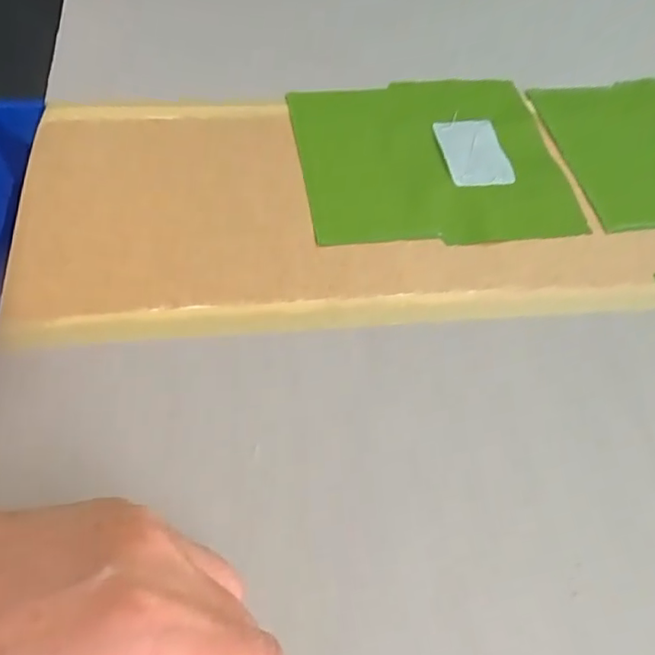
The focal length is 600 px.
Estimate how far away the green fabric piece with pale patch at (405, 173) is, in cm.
38.9
